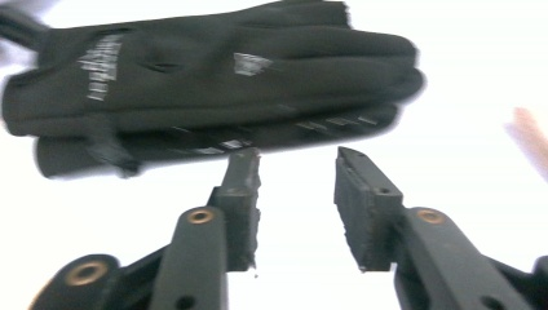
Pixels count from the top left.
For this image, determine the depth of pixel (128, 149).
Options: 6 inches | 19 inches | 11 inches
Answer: 6 inches
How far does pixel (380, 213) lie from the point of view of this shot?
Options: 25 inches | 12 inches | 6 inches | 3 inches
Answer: 3 inches
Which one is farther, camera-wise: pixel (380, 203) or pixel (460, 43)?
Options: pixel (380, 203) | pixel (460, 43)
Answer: pixel (460, 43)
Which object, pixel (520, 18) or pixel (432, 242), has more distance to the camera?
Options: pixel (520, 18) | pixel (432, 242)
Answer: pixel (520, 18)
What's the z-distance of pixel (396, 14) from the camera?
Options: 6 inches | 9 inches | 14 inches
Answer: 9 inches
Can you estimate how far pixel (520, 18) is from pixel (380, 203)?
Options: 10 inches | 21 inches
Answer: 10 inches
